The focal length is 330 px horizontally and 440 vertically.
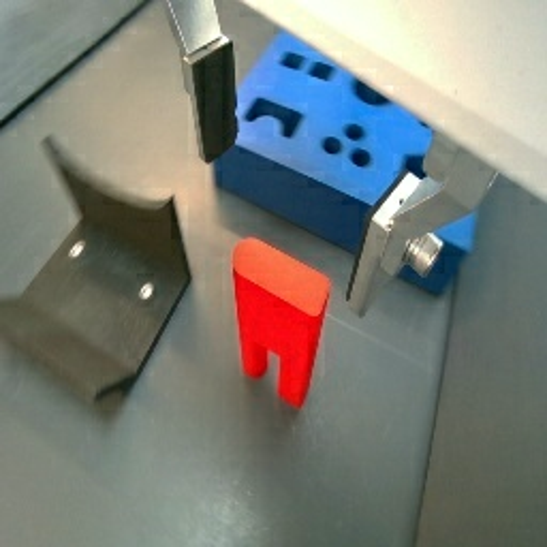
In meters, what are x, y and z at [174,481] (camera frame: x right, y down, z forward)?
(-0.062, 0.104, 0.220)

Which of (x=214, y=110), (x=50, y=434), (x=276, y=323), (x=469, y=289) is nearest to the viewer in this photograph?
(x=214, y=110)

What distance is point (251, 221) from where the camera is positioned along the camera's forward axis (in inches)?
12.62

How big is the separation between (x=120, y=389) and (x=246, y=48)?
0.377 m

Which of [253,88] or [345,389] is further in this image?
[253,88]

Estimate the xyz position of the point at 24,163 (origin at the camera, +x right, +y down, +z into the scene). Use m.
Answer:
(-0.261, -0.089, 0.355)

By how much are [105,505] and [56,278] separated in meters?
0.149

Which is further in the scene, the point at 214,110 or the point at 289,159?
the point at 289,159

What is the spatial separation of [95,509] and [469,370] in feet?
0.854

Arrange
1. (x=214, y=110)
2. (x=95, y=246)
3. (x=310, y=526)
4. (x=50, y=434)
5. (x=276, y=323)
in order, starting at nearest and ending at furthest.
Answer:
(x=214, y=110) < (x=276, y=323) < (x=310, y=526) < (x=50, y=434) < (x=95, y=246)

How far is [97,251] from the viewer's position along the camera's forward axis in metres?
0.295

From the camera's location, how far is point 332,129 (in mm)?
302

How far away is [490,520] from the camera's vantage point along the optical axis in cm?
17.8

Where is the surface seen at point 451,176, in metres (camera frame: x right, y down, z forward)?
(0.048, -0.019, 0.086)

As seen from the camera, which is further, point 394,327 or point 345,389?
point 394,327

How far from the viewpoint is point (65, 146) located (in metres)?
0.368

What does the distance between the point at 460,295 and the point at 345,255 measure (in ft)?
0.317

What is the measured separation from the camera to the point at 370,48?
0.076 meters

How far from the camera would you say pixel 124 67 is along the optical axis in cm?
43.9

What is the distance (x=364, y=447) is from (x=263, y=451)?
0.228 ft

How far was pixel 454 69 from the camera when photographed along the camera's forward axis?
6.5 cm

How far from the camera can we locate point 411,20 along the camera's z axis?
67mm

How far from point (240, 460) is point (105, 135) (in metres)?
0.309
